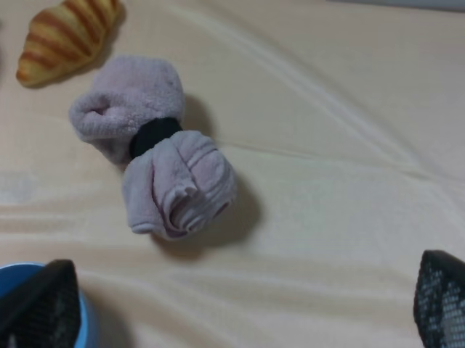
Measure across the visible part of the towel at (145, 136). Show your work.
Physical size ≈ 18.1 cm
Opposite edges: (104, 66), (199, 229)
Size in pixels = √((199 − 104)² + (229 − 66)²) = 189 px
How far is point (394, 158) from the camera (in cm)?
46.9
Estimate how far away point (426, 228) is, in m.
0.44
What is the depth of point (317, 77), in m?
0.51
